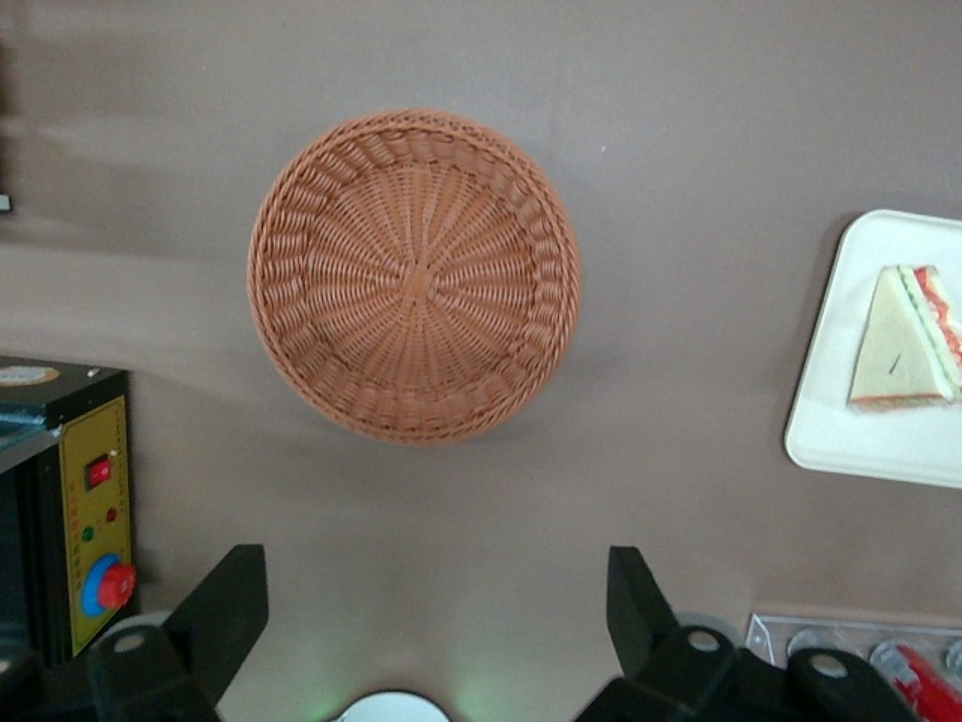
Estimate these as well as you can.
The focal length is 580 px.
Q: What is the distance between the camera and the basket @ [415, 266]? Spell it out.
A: fifty-five centimetres
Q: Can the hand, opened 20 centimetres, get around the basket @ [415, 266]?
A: no
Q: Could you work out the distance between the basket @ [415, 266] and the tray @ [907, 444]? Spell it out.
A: fifty-four centimetres
